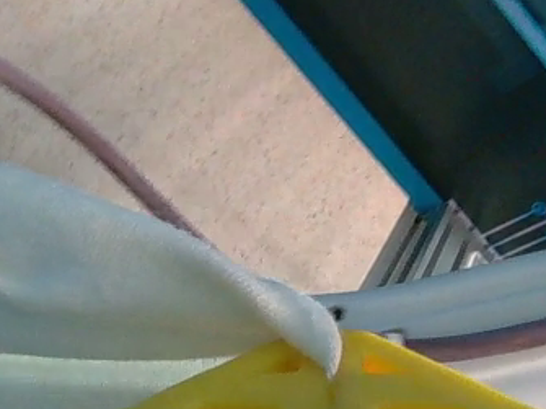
Query: hey which is further back, the point at [496, 382] or the point at [217, 79]
Result: the point at [217, 79]
Query: depth of the point at [465, 225]
(in mm)
Result: 764 mm
Query: Work out how far the point at [64, 25] is from the camera's viewpoint. (in mm)
Result: 532 mm
Query: How much farther off is the point at [315, 82] than the point at [8, 114] in mm?
Result: 245 mm
